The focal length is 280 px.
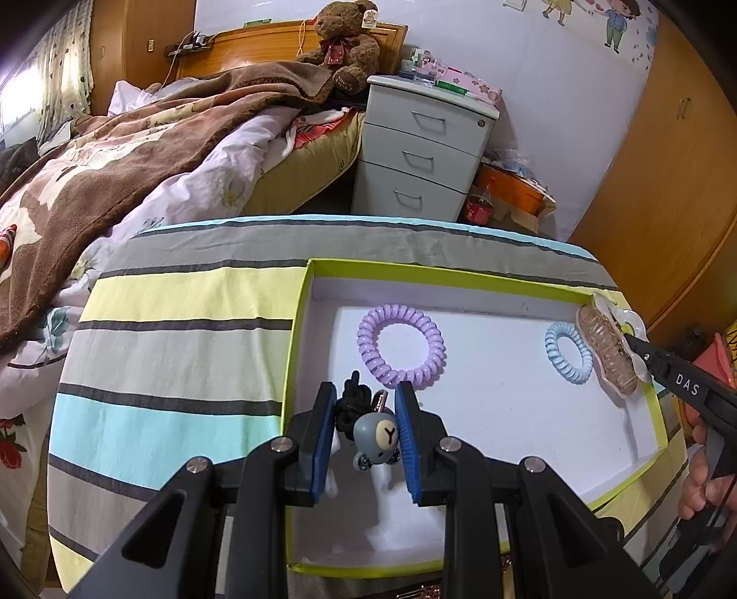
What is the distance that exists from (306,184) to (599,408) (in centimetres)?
75.3

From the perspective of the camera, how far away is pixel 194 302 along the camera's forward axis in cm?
16.0

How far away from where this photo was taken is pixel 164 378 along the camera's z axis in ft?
0.418

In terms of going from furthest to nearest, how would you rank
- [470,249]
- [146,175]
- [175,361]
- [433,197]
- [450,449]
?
[433,197] > [146,175] > [470,249] > [175,361] > [450,449]

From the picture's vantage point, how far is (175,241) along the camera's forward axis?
0.192m

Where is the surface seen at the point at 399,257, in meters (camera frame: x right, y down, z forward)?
(0.027, -0.045, 0.213)

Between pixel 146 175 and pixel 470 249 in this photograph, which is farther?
pixel 146 175

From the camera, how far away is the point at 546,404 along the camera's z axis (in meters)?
0.152

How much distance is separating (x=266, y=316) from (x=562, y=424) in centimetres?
20.4

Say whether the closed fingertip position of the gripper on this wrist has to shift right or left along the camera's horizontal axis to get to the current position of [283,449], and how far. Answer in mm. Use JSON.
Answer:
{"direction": "left", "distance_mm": 22}

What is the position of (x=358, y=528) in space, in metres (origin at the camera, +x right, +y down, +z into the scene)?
(-0.003, 0.094, 0.101)

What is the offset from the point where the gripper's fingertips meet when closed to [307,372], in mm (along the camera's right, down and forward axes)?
(-29, -6, 11)

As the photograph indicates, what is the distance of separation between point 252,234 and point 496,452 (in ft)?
0.742

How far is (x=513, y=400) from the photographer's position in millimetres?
151

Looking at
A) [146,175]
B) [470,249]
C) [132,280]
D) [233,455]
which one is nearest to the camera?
[233,455]

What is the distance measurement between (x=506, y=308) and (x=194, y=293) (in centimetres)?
21.7

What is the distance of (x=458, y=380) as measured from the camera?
0.155 meters

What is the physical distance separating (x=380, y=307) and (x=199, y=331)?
11.3cm

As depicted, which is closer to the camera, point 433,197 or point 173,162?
point 173,162

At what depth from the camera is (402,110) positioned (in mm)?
674

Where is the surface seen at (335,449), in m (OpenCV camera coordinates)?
(-0.014, 0.062, 0.122)

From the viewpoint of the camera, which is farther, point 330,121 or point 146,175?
point 330,121

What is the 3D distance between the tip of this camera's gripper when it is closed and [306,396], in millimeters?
29

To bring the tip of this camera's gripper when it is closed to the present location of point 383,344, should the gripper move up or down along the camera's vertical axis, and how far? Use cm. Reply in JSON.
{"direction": "up", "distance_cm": 1.9}

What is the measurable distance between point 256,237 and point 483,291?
17.2 centimetres

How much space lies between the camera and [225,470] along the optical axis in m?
0.065

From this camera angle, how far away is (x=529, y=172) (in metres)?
0.972
